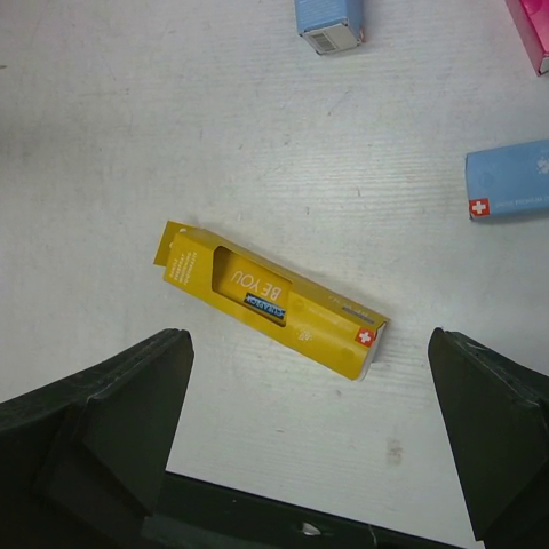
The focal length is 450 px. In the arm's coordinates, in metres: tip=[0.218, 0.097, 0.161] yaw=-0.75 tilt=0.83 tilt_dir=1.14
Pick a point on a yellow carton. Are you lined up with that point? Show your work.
Yellow carton: pixel (273, 300)
Where the gripper would land if lowered vertically: (385, 280)
Gap right in the image ≈ -0.071 m
Gap up in the image ≈ -0.013 m
Image right, in the arm's axes = (cos(yaw), sin(yaw)) = (cos(-0.75), sin(-0.75)) = (0.732, -0.682)
Image up, in the arm's axes = (-sin(yaw), cos(yaw)) = (0.682, 0.732)
Move = gap right * image right + gap up * image up = -0.071 * (0.732, -0.682) + (-0.013) * (0.682, 0.732) = (-0.061, 0.039) m
New position = tip + move = (0.218, 0.097) + (-0.061, 0.039) = (0.157, 0.136) m
Length of the move = sqrt((-0.061)^2 + 0.039^2) = 0.072 m
Lined up (within 0.02 m)? 0.072 >= 0.02, so no
